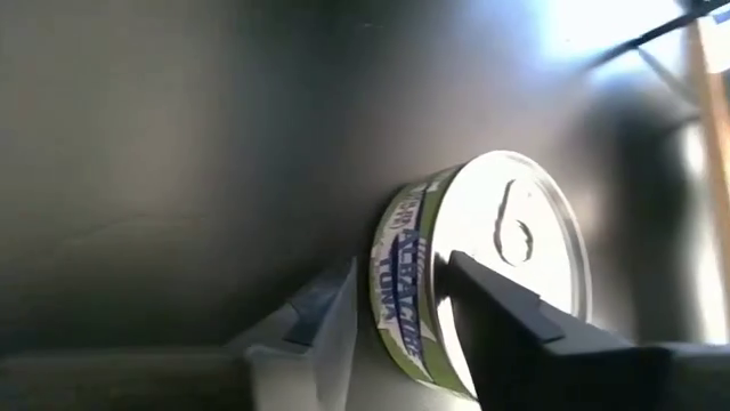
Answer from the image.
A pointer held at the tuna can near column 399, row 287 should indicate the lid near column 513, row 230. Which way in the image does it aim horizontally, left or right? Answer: Right.
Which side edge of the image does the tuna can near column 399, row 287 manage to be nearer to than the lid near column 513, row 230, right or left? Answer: Left.
